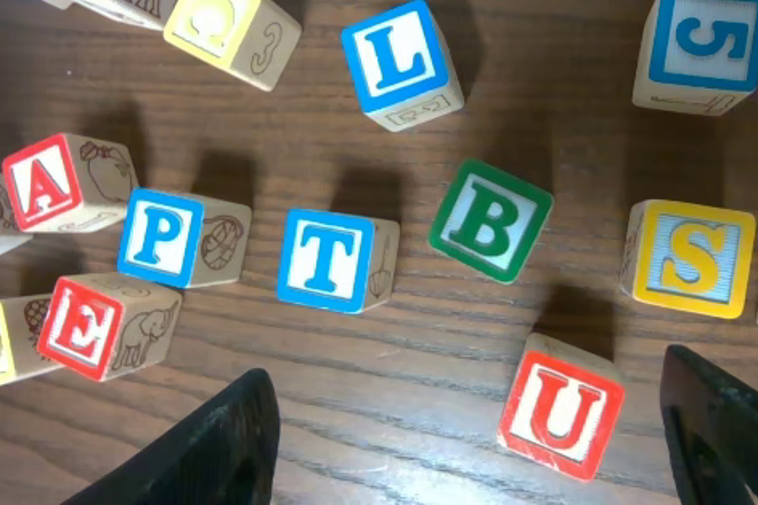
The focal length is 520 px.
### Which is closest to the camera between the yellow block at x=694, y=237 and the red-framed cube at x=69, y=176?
The yellow block

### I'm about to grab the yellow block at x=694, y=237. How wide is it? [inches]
Around 1.2 inches

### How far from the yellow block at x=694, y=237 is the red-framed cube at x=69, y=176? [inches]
Around 8.3 inches

